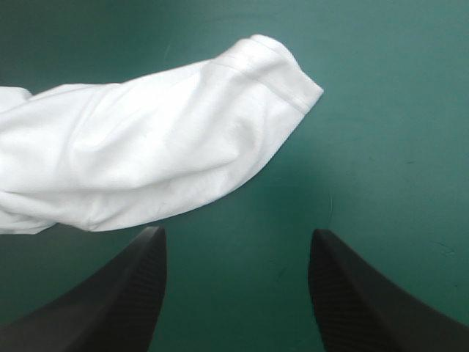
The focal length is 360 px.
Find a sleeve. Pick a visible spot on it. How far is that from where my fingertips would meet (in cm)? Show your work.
Where the fingertips would meet: pixel (237, 253), depth ≈ 12.2 cm
Sleeve: pixel (143, 149), depth ≈ 23.1 cm
Ahead = object depth − fingertip depth = 23.1 − 12.2 = 10.9 cm
Right of the fingertips ≈ -5.8 cm
Down from the fingertips ≈ -3.8 cm
Distance = √(ahead² + right² + down²) = √(10.9² + (-5.8)² + (-3.8)²) = 12.9 cm
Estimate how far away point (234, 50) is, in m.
0.23
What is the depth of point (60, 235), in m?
0.28
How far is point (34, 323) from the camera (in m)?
0.07
